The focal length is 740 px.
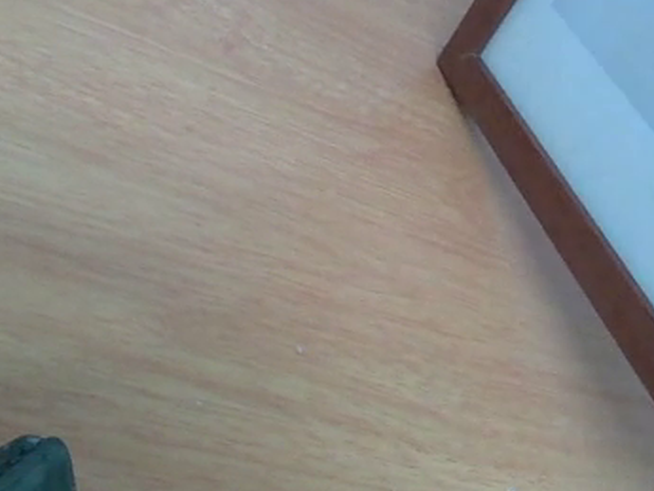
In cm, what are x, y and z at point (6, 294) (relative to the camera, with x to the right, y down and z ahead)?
(-10.0, 1.5, 24.0)

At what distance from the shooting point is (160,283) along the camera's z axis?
26.4cm

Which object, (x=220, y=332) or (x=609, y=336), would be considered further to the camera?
(x=609, y=336)

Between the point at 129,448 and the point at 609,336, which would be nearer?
the point at 129,448

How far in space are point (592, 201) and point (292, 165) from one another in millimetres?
133

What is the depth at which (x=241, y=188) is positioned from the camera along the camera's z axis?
299 millimetres

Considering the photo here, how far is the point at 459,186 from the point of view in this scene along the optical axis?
0.35 m

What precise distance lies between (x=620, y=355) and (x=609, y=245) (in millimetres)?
63

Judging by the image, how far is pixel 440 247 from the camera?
0.33 meters

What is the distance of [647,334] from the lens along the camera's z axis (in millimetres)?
300

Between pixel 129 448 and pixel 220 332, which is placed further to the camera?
pixel 220 332

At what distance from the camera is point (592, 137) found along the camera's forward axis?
0.32 m

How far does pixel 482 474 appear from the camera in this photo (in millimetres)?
282

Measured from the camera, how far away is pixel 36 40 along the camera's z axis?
0.953ft

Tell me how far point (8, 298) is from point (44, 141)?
0.205 ft

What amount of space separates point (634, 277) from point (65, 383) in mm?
225

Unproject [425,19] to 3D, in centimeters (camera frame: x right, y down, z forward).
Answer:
(5.5, -12.6, 40.8)

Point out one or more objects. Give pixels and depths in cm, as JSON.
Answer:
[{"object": "white mat", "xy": [590, 141], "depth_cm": 31.8}]
